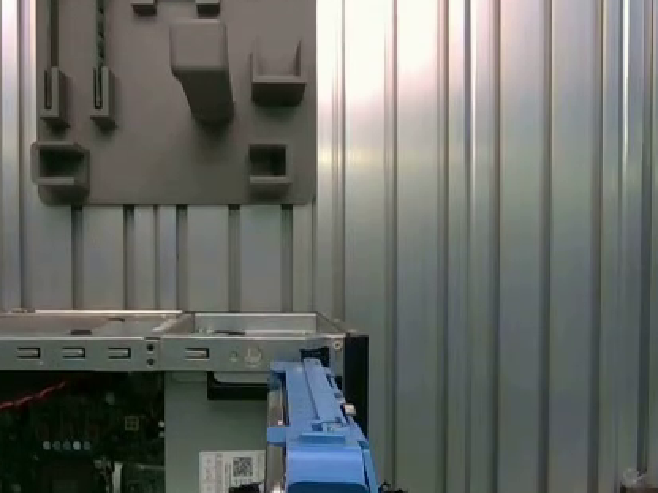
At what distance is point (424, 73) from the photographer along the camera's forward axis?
49.3 centimetres

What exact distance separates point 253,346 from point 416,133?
254 millimetres

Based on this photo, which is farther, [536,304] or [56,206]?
[536,304]

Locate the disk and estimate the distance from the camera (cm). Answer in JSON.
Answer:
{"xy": [323, 433], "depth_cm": 14.6}

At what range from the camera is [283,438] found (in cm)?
15.4

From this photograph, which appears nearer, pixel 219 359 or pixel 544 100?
pixel 219 359

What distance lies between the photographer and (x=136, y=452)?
43.9 centimetres

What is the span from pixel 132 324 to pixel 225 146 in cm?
16.4

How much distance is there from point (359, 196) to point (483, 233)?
0.098m

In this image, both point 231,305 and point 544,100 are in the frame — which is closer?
point 231,305

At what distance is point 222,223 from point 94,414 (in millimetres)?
170

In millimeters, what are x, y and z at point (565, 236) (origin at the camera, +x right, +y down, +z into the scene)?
(180, -7, 499)

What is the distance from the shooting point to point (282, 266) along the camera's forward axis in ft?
1.559

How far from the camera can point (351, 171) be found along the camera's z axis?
19.02 inches

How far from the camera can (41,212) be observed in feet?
1.496

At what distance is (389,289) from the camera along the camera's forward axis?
482mm

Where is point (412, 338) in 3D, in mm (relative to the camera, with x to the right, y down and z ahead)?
(63, 71, 483)

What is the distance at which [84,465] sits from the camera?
1.430 feet
